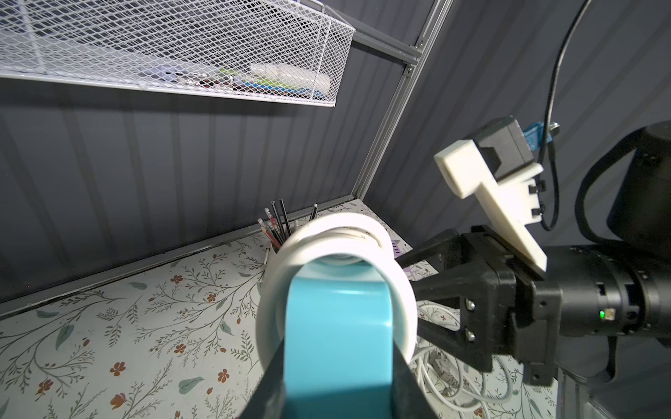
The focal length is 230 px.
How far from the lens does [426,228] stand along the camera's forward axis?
76.5 cm

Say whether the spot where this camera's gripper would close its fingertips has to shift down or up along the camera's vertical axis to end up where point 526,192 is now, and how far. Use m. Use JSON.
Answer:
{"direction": "up", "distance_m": 0.060}

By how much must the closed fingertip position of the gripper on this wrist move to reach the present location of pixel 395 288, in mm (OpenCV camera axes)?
(26, -19, 6)

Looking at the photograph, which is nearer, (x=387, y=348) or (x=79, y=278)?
(x=387, y=348)

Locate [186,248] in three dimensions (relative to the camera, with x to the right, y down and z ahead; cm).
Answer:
(-31.8, 7.9, 50.3)

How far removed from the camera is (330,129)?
616 millimetres

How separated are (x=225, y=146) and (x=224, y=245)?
21.3 centimetres

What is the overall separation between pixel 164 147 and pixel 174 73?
0.175 metres

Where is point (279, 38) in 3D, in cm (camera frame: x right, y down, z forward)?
(-8.0, -22.9, 33.7)

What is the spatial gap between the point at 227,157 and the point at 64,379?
14.67 inches

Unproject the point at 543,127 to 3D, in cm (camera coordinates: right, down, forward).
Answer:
(12.5, -4.6, 14.1)

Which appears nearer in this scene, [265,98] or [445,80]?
[265,98]

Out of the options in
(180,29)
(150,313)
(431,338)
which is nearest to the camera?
(431,338)

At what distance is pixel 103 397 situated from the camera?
0.309 metres

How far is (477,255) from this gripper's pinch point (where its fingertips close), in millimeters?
121

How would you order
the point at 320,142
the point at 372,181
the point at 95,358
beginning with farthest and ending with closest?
the point at 372,181
the point at 320,142
the point at 95,358

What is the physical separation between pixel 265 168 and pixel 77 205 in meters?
0.310

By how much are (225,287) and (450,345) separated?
430 millimetres

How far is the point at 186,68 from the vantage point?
0.891 ft

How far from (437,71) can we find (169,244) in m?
0.776

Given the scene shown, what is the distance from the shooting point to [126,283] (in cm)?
41.4

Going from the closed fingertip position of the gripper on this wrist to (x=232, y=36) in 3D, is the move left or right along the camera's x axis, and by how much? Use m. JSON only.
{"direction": "left", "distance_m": 0.135}

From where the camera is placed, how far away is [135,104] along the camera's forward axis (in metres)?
0.326

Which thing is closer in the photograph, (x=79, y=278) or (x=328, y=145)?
(x=79, y=278)

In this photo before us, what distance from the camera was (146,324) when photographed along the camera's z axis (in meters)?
0.382

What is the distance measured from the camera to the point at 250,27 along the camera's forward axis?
0.312 metres

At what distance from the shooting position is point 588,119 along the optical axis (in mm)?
473
